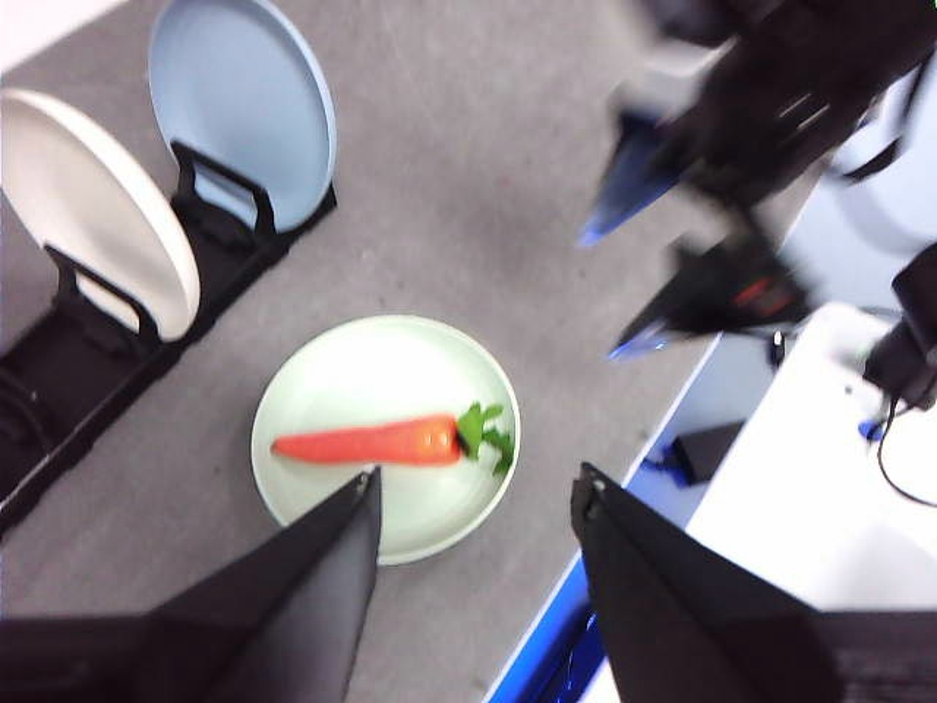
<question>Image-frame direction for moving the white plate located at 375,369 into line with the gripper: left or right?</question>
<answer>Right</answer>
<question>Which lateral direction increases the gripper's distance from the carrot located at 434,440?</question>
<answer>Right</answer>
